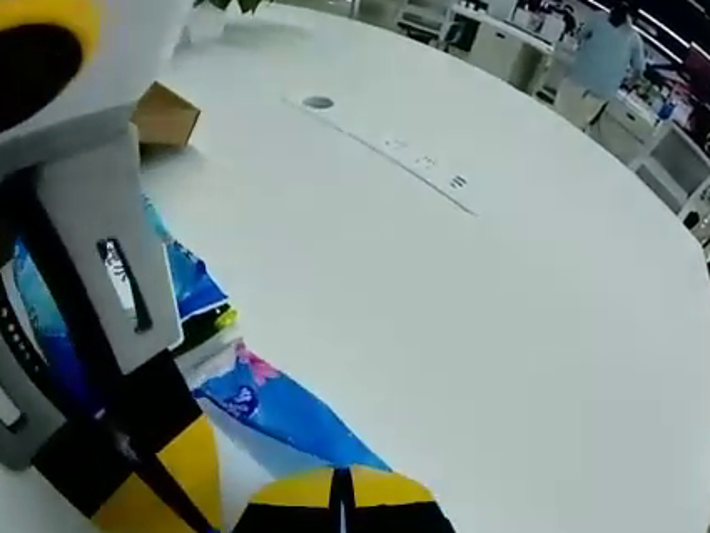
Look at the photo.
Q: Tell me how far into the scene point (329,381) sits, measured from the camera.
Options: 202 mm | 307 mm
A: 202 mm
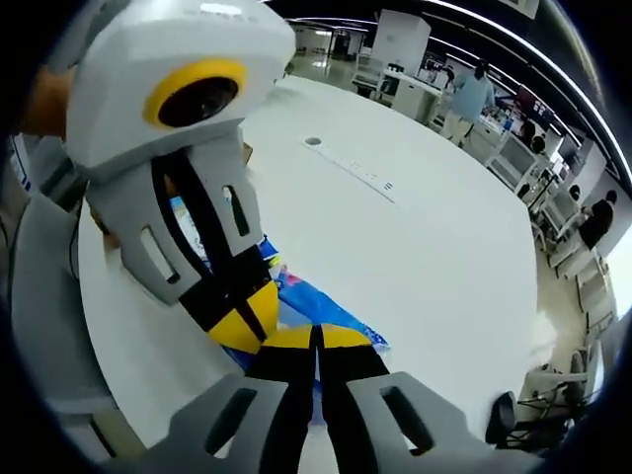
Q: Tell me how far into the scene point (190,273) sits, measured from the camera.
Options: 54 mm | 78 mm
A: 78 mm
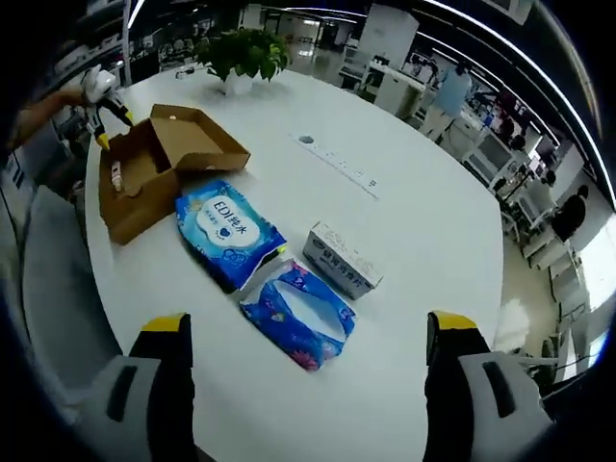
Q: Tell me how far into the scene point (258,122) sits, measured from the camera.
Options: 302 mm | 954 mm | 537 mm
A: 537 mm
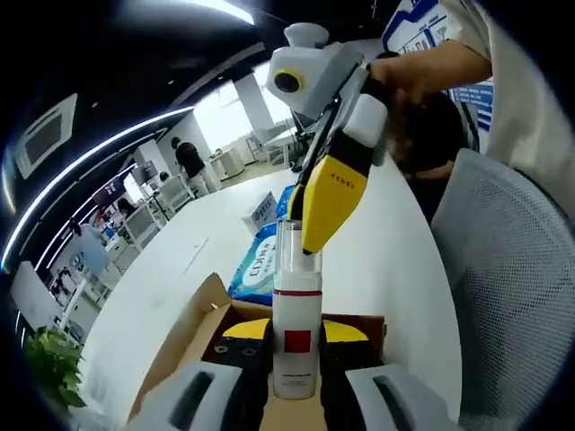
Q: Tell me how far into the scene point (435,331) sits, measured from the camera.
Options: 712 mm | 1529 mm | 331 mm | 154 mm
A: 154 mm
